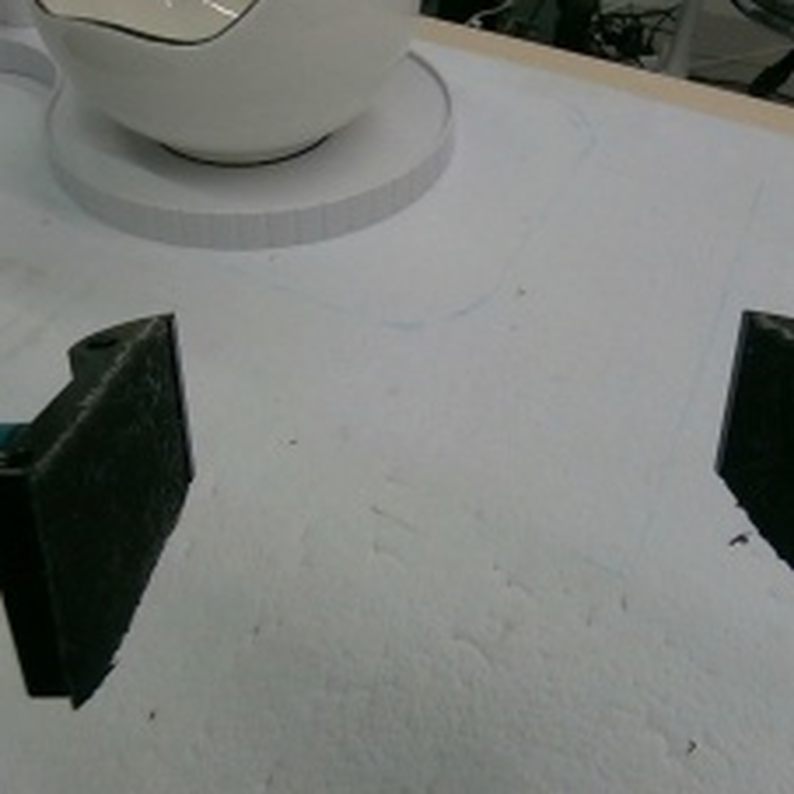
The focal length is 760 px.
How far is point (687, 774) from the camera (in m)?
0.16
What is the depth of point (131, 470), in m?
0.09
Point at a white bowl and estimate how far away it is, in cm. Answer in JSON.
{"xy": [232, 68], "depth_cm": 23.0}
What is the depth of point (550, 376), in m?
0.23
